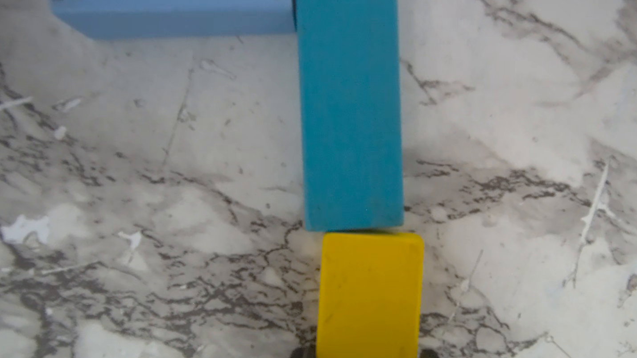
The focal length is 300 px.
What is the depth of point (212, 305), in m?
0.097
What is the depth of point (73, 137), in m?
0.090
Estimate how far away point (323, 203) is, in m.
0.086
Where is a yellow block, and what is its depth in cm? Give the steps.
Pixel: (370, 264)
Edges: (317, 340), (417, 346)
Span in pixels = sqrt((417 - 317)^2 + (346 - 340)^2) = 100 px
Actual span: about 2.7 cm
Distance = focal length * actual span / span in pixels = 300 * 2.7 / 100 = 8.1 cm
